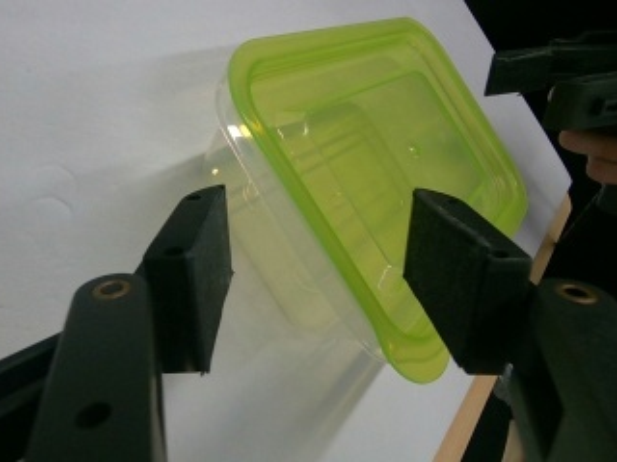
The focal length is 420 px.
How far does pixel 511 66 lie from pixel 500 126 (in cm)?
14.6

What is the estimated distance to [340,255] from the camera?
0.344 feet

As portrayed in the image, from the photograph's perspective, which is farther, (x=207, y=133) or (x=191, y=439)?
(x=207, y=133)

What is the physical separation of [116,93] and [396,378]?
160 mm

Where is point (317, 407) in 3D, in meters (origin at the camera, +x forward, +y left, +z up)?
(0.152, -0.003, -0.064)

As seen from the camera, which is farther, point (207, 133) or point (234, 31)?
point (234, 31)

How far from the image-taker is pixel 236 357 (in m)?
0.139

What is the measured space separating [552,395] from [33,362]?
8.3 centimetres

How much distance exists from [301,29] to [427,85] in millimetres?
78

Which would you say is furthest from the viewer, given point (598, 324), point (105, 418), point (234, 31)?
point (234, 31)

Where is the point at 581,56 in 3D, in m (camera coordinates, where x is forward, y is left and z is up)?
(0.242, -0.155, 0.099)

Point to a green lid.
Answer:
(365,162)

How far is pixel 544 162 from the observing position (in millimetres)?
425

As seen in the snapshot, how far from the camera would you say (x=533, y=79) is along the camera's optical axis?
24.7 centimetres

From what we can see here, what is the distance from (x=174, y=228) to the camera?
0.083 meters

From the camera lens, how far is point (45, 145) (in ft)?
0.405

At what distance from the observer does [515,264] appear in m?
0.079

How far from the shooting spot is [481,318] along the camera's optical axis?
0.272 feet
